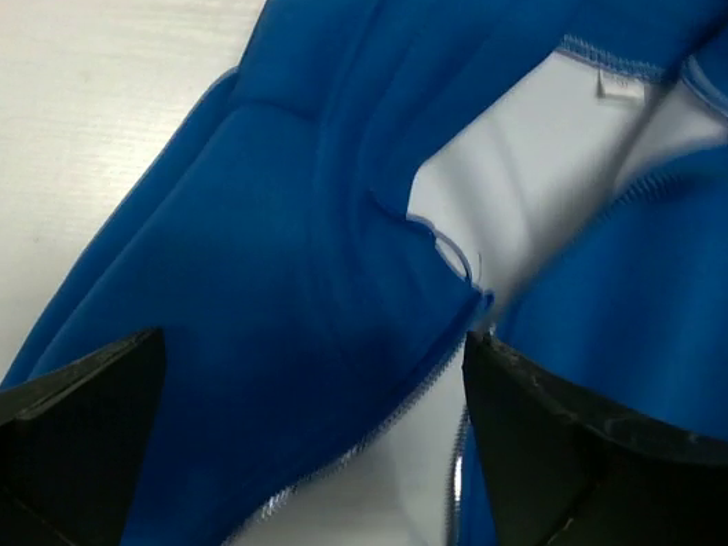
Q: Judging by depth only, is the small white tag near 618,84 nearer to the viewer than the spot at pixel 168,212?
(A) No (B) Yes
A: (A) No
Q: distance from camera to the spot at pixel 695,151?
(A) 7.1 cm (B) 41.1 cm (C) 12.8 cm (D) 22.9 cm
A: (D) 22.9 cm
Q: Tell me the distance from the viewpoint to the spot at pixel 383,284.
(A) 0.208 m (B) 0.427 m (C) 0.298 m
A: (A) 0.208 m
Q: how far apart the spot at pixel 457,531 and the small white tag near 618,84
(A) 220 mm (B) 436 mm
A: (A) 220 mm
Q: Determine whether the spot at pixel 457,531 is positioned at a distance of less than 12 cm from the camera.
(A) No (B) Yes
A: (A) No
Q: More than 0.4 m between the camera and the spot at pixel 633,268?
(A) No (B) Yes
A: (A) No
